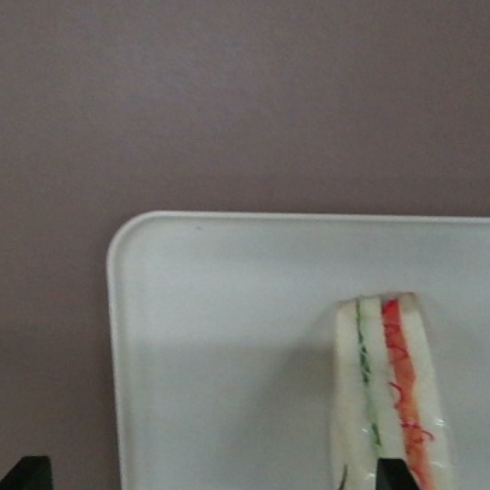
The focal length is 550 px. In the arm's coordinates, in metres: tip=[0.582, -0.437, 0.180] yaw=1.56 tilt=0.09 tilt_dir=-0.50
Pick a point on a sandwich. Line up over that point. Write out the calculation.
Sandwich: pixel (390, 415)
Spot straight below the gripper: (249, 303)
Offset right in the image ~ 0.075 m
Offset up in the image ~ -0.043 m
Image right, in the arm's axes = (cos(yaw), sin(yaw)) = (cos(1.56), sin(1.56)) = (0.011, 1.000)
Image up, in the arm's axes = (-sin(yaw), cos(yaw)) = (-1.000, 0.011)
Move = offset right * image right + offset up * image up = 0.075 * (0.011, 1.000) + (-0.043) * (-1.000, 0.011) = (0.044, 0.075) m
Goal = tip + move = (0.582, -0.437) + (0.044, 0.075) = (0.626, -0.362) m
Distance to move = sqrt(0.044**2 + 0.075**2) = 0.087 m
Lined up before the move (within 0.02 m)? 0.087 >= 0.02, so no
